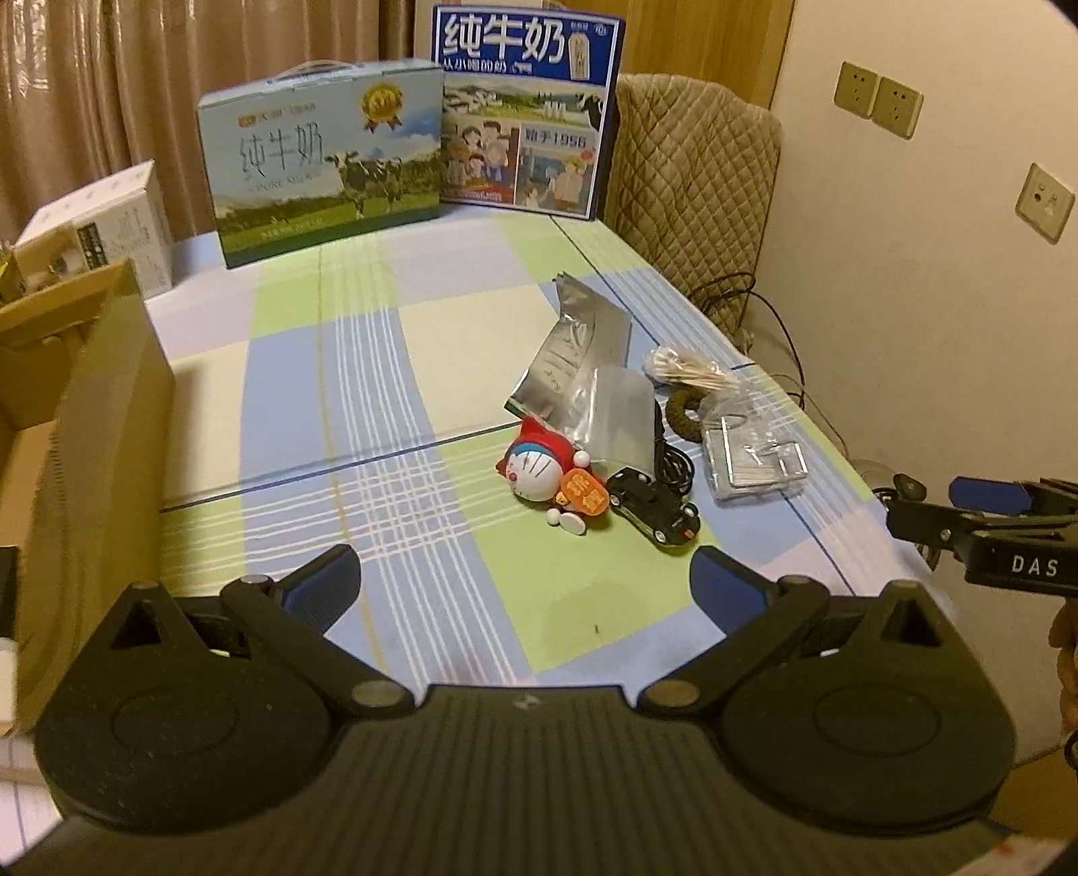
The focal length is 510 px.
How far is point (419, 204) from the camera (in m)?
0.562
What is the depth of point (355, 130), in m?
0.453
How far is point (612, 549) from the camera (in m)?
0.303
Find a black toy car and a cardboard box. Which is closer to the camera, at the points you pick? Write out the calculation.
Black toy car: at (641, 500), depth ≈ 30.7 cm
Cardboard box: at (316, 153), depth ≈ 44.9 cm
Depths: 30.7 < 44.9
Closer: black toy car
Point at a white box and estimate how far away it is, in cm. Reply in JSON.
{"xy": [118, 214], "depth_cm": 35.7}
